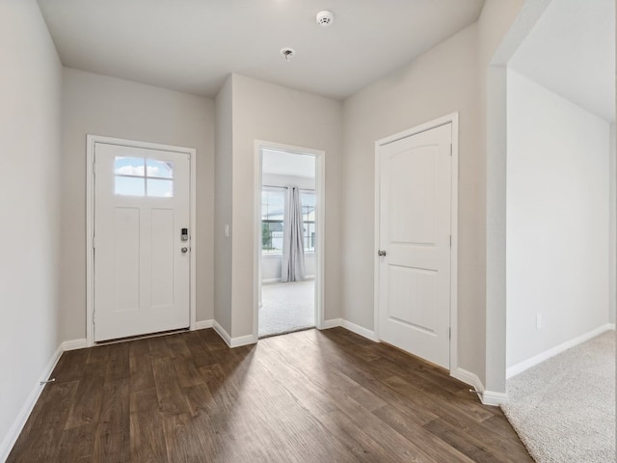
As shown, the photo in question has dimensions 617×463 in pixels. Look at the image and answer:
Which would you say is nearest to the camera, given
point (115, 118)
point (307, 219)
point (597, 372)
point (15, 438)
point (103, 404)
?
point (15, 438)

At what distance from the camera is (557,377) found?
236cm

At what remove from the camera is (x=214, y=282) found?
3.55m

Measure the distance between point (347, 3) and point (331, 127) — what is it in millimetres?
1561

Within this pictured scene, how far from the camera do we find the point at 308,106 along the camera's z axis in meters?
3.40

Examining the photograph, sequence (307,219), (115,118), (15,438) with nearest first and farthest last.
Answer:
(15,438) → (115,118) → (307,219)

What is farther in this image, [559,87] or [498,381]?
[559,87]

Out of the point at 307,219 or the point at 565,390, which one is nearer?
the point at 565,390

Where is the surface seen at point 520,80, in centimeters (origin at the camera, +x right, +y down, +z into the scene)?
(173, -123, 249)

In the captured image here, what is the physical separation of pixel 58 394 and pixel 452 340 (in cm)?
287

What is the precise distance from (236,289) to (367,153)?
1.95 m

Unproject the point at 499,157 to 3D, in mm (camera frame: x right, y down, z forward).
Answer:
(1211, -467, 1934)

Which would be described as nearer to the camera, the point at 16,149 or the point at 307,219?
the point at 16,149

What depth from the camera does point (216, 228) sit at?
348 centimetres

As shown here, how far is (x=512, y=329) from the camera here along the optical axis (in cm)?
242

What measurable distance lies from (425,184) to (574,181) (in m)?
1.66

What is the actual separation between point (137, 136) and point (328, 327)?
2.92 m

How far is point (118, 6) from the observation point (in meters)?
2.07

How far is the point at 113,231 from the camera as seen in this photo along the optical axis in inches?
121

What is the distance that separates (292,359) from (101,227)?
2.25m

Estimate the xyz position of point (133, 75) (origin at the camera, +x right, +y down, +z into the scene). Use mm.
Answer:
(-1733, -1542, 3027)

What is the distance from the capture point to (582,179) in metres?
3.11

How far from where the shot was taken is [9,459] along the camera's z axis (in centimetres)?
151
